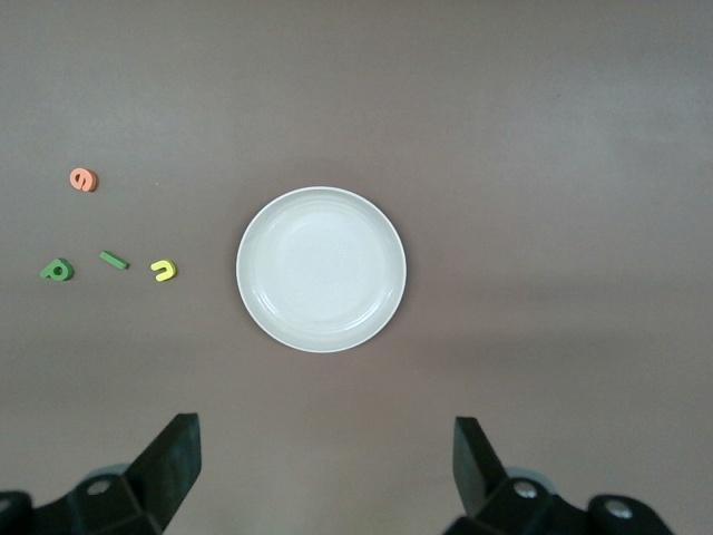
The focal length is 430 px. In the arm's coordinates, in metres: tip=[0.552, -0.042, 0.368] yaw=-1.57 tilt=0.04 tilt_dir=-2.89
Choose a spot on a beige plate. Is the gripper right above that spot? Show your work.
Beige plate: at (321, 269)
Where the gripper would land: (344, 271)
Error right in the image ≈ -0.028 m
Error up in the image ≈ 0.002 m
Image right, in the arm's axes = (cos(yaw), sin(yaw)) = (cos(-1.57), sin(-1.57)) = (0.001, -1.000)
Image up, in the arm's axes = (-sin(yaw), cos(yaw)) = (1.000, 0.001)
Move = error right × image right + error up × image up = -0.028 × (0.001, -1.000) + 0.002 × (1.000, 0.001) = (0.002, 0.028) m
Target = tip + move = (0.552, -0.042) + (0.002, 0.028) = (0.554, -0.014) m
Length of the move = √(0.002² + 0.028²) = 0.028 m
Lined up (within 0.02 m)? 0.028 ≥ 0.02, so no
